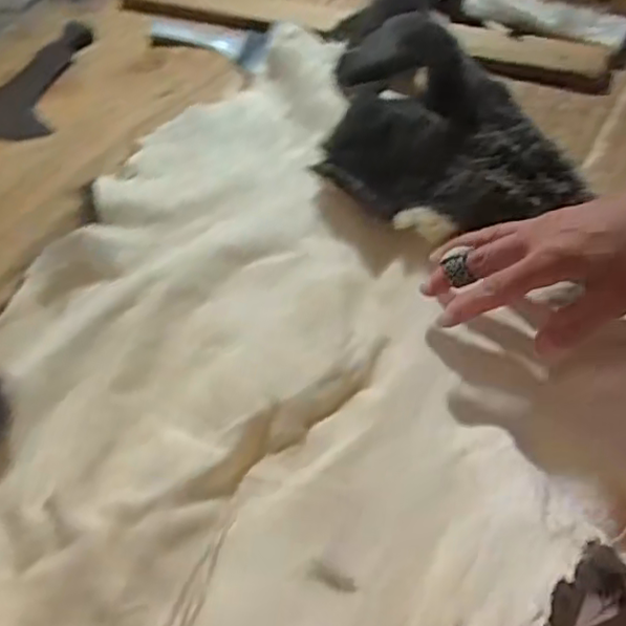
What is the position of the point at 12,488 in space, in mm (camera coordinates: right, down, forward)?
(-174, 102, 403)

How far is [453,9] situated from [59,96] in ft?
1.234

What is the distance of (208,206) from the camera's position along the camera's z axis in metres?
0.521

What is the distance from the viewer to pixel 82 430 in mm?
418

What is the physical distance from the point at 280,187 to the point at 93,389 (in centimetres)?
20.1

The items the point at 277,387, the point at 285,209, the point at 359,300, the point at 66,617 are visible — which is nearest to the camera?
the point at 66,617

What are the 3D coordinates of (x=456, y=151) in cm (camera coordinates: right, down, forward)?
(10.2, -11.4, 47.6)

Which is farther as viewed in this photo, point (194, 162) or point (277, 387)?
point (194, 162)

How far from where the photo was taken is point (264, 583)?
0.360 meters

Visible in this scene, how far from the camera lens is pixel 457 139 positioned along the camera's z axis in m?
0.478

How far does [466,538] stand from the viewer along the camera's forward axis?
32.8 centimetres

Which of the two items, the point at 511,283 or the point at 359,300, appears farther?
the point at 359,300

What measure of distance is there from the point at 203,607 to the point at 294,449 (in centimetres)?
10.0

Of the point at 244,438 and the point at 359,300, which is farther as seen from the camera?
the point at 359,300

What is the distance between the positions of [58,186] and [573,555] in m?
0.473

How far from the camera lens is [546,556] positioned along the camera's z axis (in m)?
0.300

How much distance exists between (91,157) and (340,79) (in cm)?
23.1

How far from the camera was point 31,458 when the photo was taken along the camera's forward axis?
0.413 metres

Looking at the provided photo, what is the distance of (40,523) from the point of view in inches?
15.31

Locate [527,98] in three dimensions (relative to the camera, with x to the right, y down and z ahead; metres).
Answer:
(0.189, -0.189, 0.587)

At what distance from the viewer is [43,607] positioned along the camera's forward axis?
0.363 meters

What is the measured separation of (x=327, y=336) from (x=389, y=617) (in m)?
0.174

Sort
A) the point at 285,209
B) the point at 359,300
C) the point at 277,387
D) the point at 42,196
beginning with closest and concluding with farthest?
the point at 277,387
the point at 359,300
the point at 285,209
the point at 42,196
